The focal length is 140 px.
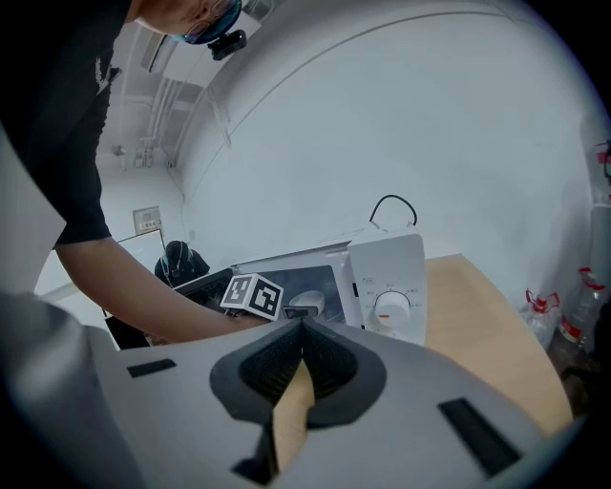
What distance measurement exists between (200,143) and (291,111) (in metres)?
1.407

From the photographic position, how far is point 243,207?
3.643ft

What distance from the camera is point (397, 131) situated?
47.2 cm

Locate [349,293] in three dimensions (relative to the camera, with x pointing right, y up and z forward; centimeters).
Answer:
(6.5, -7.0, 20.1)

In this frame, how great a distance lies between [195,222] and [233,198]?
1167mm

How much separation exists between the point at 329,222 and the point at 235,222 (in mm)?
899

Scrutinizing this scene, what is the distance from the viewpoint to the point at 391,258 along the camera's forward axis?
0.132 metres

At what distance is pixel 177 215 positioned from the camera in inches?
73.51

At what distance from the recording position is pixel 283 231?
0.952m

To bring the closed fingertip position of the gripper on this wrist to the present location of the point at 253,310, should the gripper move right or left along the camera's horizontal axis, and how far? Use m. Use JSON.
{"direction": "left", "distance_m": 0.074}

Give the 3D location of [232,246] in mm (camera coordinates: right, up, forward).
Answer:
(-734, -11, 1353)

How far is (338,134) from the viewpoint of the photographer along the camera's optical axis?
60.8 centimetres

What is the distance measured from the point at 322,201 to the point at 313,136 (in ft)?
1.221

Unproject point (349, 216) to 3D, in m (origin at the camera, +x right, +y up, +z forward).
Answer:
(0.221, 0.148, 0.699)

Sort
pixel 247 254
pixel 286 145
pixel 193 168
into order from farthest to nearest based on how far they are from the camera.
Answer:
1. pixel 193 168
2. pixel 247 254
3. pixel 286 145

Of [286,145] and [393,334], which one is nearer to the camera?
[393,334]

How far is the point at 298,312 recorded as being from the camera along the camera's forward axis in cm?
28.7

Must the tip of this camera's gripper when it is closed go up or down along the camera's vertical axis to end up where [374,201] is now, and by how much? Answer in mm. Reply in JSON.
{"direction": "up", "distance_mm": 261}

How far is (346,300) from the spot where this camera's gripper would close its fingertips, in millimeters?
125

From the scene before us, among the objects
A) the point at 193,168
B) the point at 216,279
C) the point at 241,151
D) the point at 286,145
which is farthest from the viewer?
the point at 193,168

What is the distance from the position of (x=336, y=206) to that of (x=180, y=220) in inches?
99.08

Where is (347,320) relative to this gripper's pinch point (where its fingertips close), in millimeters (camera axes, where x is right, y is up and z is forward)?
(75, -68, 107)

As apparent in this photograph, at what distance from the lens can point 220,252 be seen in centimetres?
154.2

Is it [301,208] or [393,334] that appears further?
[301,208]

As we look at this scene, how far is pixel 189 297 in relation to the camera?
10.65 inches

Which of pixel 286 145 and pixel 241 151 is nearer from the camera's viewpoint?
pixel 286 145

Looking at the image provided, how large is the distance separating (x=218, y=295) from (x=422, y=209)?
80.4cm
